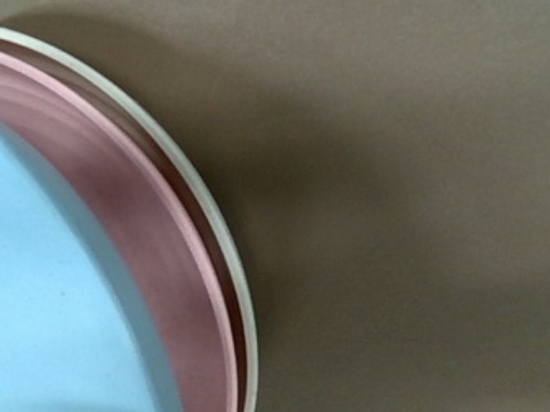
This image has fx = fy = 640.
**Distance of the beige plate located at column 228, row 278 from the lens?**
About 180 millimeters

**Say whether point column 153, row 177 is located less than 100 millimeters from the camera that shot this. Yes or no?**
No

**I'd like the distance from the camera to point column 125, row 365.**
About 175 millimeters

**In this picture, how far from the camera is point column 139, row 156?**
About 175 millimeters

